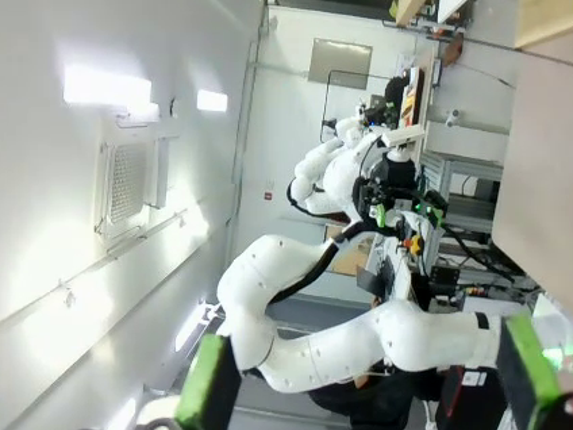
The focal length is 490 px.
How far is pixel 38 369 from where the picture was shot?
2.388m

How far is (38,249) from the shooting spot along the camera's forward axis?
7.785 feet

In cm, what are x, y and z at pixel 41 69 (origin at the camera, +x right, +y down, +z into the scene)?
(-124.7, -72.4, 220.7)

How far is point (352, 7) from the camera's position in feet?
15.724

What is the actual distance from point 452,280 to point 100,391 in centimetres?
241.9

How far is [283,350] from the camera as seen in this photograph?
94.7 centimetres

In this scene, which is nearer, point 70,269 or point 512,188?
point 512,188

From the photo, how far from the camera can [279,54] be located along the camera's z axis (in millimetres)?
4978

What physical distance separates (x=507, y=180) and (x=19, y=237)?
7.182ft

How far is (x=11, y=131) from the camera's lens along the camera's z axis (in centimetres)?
205.5

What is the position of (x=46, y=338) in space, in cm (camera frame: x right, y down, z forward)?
(-133.6, 69.6, 246.7)

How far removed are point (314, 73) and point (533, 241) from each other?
441.6 cm

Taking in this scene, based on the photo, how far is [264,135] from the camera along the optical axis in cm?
516.6

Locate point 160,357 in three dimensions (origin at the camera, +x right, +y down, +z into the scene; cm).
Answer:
(-109.6, 123.8, 405.5)

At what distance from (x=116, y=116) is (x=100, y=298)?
1.185m

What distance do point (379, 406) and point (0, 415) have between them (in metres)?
2.029

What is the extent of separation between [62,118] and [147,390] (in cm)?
242.1

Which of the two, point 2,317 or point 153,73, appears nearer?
point 2,317

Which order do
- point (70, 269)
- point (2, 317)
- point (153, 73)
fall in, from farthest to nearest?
point (153, 73)
point (70, 269)
point (2, 317)

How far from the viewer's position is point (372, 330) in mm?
923

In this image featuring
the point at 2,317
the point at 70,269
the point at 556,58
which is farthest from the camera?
the point at 70,269

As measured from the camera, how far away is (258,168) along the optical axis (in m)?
5.241
